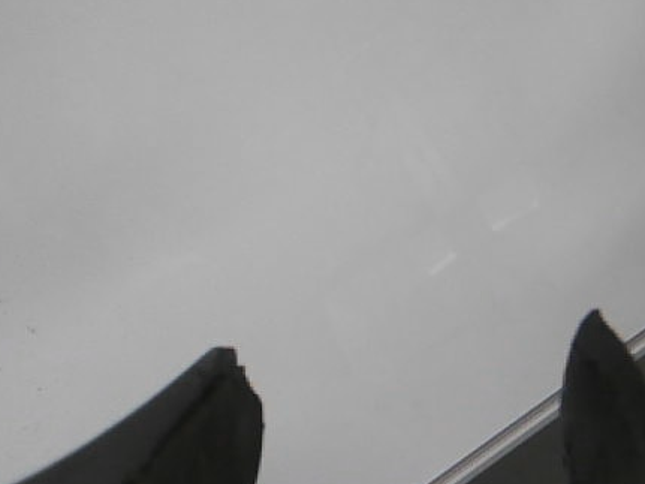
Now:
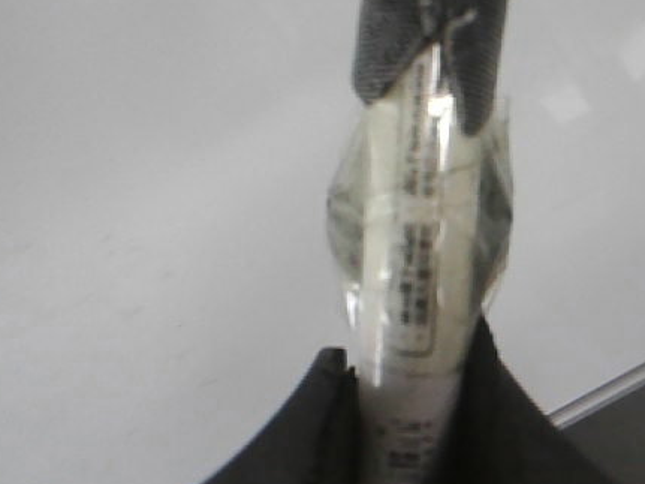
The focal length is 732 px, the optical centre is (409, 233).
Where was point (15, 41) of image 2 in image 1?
out of view
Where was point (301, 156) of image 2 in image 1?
[163, 219]
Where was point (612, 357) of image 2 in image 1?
[463, 431]
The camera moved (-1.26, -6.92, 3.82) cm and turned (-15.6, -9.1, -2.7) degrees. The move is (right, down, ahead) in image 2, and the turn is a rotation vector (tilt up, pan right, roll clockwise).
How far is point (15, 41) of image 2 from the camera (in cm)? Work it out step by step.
Same point in image 1: out of view, so can't triangulate
Depth by eye ≈ 23.4 cm
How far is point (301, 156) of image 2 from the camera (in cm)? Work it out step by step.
Same point in image 1: (163, 219)
Lens distortion: small
Without the rotation = (163, 219) rotated by (15.6, 9.1, 2.7) degrees = (285, 9)
Parallax in y = 9 − 156 = -147 px
Pixels from centre = 9 − 233 = -224 px
Depth = (focal length × move down − pixels from centre × move ahead) ÷ parallax = (732 × (-6.92) − (-224) × 3.82) ÷ (-147) = (-5065.44 − (-855.68)) ÷ (-147) = -4209.76 ÷ (-147) = 28.6 cm
